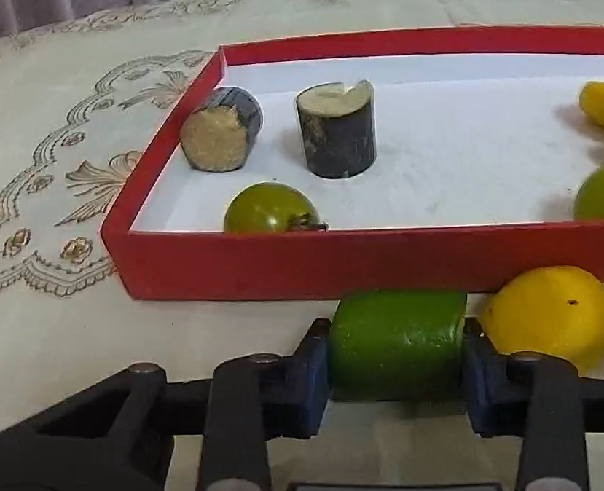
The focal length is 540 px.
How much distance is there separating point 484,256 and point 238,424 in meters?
0.110

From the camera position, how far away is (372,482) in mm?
136

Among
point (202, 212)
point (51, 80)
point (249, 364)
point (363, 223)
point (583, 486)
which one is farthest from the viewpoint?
point (51, 80)

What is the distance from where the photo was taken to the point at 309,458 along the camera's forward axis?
144 mm

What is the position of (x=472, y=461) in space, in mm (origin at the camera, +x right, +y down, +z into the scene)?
(44, 60, 135)

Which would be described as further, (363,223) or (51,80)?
(51,80)

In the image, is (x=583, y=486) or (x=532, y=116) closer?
(x=583, y=486)

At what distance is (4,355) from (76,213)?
0.090m

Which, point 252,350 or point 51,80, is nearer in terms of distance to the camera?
point 252,350

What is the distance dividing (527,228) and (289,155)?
5.54 inches

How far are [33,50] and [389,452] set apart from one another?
1.847 ft

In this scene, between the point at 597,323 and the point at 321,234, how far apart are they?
86 mm

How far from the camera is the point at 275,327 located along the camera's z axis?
184mm

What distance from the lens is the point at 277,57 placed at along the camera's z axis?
1.051 ft

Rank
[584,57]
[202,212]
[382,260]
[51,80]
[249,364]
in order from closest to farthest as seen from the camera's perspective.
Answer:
[249,364]
[382,260]
[202,212]
[584,57]
[51,80]

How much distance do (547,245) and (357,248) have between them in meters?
0.060

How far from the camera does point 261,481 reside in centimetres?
6.6

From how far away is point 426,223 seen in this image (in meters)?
0.213

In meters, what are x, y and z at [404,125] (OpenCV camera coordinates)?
(0.052, -0.062, 0.276)

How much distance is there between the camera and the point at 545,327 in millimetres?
141

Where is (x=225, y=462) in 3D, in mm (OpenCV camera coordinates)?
(-11, 30, 70)

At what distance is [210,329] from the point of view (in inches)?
7.40

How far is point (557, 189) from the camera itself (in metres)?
0.219
